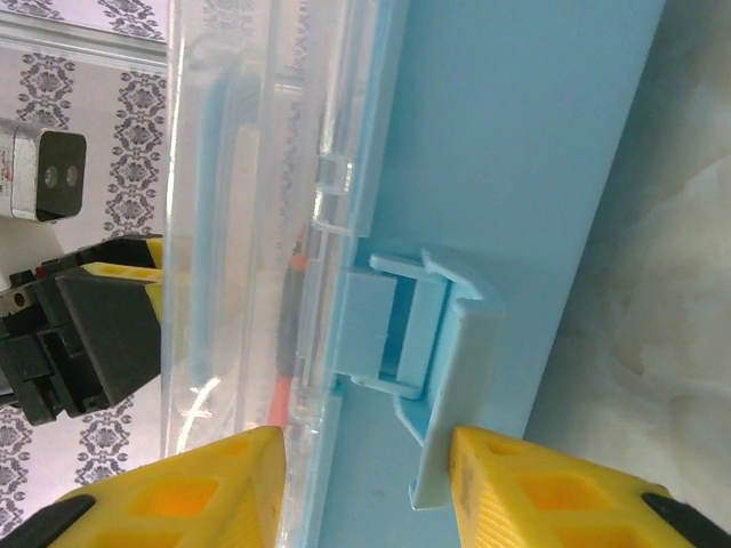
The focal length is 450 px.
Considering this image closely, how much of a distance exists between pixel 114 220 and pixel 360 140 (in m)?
0.73

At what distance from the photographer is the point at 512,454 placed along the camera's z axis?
0.08 m

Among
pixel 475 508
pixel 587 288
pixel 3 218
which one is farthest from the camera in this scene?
pixel 3 218

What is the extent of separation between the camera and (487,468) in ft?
0.24

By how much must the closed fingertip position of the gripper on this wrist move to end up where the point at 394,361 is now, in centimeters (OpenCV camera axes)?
(0.6, -1.6, 1.1)

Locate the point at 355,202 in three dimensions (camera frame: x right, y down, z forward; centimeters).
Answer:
(-0.2, -1.6, 9.7)

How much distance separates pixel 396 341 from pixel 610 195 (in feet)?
0.34

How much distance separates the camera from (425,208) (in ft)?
0.34

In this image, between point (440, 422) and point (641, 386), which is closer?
point (440, 422)

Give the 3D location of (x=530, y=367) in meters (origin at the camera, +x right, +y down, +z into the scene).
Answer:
(0.043, 0.023, 0.116)

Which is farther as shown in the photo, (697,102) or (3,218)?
(3,218)

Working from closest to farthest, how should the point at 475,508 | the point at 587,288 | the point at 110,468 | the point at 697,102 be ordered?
the point at 475,508, the point at 697,102, the point at 587,288, the point at 110,468

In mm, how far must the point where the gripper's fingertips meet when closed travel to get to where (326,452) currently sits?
25

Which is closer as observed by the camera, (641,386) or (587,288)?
(641,386)

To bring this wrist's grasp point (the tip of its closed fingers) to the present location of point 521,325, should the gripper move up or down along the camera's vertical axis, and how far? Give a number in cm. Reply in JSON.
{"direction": "up", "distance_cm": 2.3}

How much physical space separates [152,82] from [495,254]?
0.78 metres

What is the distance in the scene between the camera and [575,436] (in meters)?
0.16

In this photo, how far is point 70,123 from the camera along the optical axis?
2.253 feet

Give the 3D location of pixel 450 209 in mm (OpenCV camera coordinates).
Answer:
(20, -16, 104)

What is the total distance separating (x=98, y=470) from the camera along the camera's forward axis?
26.31 inches

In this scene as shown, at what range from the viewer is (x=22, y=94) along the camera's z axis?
26.42 inches

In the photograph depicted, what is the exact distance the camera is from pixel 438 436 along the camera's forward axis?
0.09 m

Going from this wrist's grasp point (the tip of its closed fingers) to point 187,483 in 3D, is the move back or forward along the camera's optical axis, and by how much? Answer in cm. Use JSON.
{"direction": "back", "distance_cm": 2.3}

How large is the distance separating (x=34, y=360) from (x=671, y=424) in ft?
0.76

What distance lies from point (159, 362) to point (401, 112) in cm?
14.4

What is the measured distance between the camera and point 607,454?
0.483 feet
